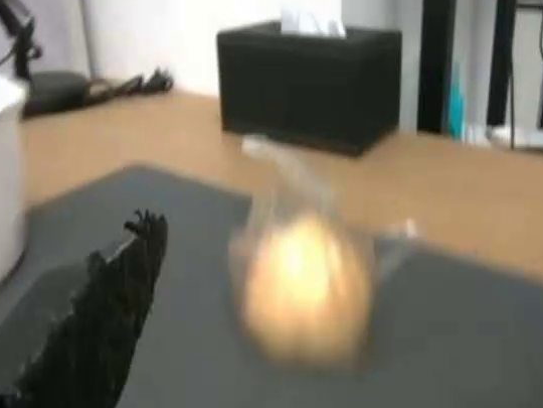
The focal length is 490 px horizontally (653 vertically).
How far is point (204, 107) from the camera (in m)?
0.743
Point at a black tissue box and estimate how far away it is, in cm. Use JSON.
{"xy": [316, 92], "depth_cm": 56.2}
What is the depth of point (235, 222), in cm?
43.2
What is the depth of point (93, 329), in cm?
9.0
